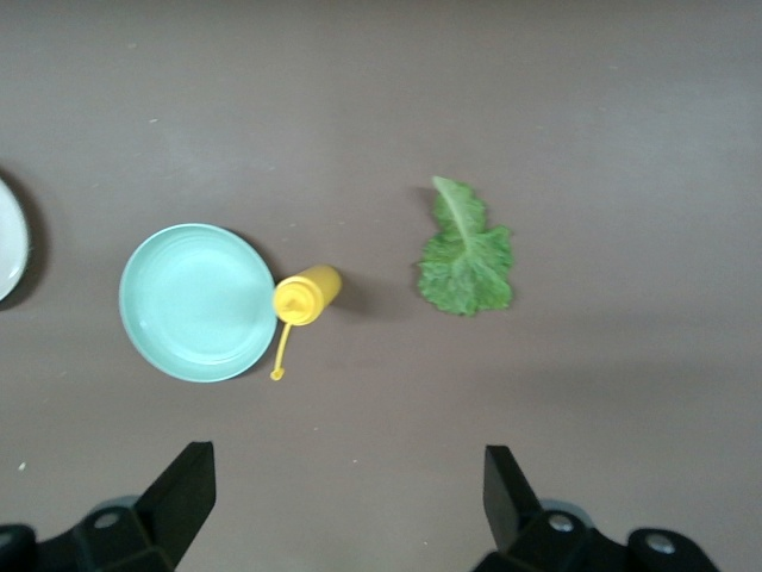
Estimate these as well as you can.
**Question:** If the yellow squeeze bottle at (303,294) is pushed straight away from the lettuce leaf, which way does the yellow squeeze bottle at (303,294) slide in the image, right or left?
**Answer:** left

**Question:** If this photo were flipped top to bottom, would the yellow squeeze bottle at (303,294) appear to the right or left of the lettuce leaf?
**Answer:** left

